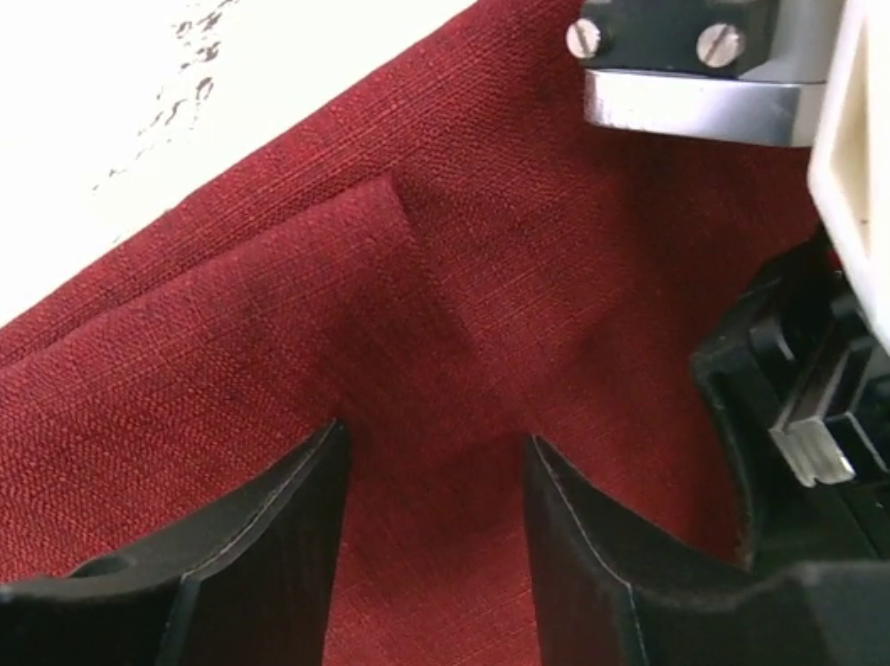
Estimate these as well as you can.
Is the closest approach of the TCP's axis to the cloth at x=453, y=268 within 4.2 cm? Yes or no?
Yes.
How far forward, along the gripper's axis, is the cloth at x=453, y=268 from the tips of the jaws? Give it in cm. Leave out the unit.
2.8
